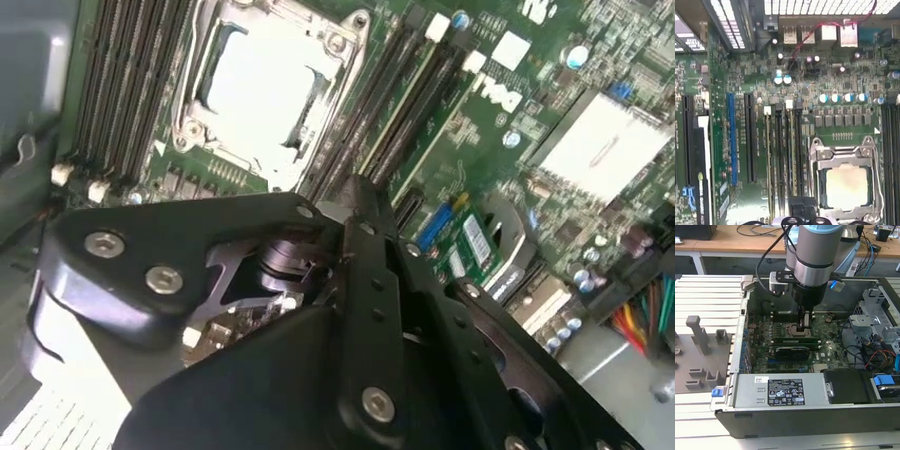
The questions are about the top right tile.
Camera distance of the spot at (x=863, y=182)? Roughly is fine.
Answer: ~9 inches
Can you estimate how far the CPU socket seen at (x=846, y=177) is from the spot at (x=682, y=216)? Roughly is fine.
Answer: ~7 inches
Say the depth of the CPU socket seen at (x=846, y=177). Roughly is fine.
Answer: ~9 inches
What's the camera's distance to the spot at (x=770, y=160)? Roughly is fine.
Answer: ~9 inches
